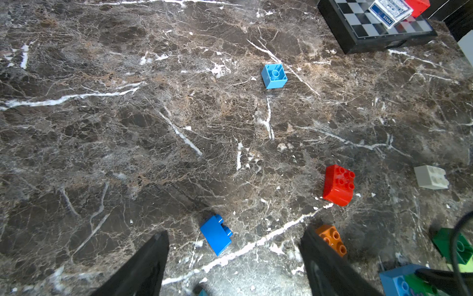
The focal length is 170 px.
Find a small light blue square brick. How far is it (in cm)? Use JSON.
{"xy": [274, 75], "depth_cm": 27.2}
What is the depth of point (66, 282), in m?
0.163
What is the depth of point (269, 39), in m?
0.332
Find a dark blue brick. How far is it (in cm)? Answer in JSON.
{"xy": [216, 235], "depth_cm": 17.3}
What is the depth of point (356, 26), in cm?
35.6
